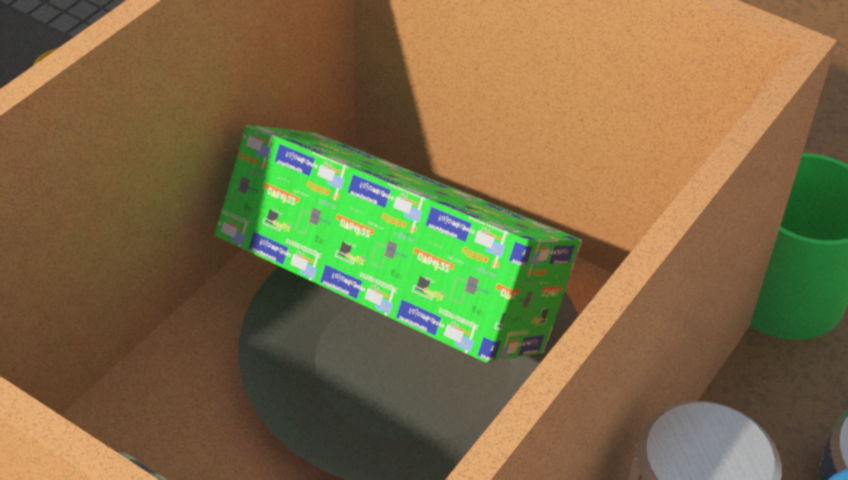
[request] Which has the larger distance to the camera, the spot at pixel (89, 15) or the spot at pixel (429, 404)?
[reply] The spot at pixel (89, 15)
[request] What's nearer the camera in this picture, the mug at (806, 265) or the spot at pixel (651, 451)?
[reply] The spot at pixel (651, 451)
[request] The box at (398, 242) is how far from the camera in cm?
[reply] 74.5 cm
[request] Tell me how far into the scene the spot at pixel (255, 258) sits, measured from the camera. Give it in cm.
[reply] 87.5 cm
[request] Given the spot at pixel (157, 279) and the spot at pixel (846, 4), return the one farther from the camera.
[reply] The spot at pixel (846, 4)
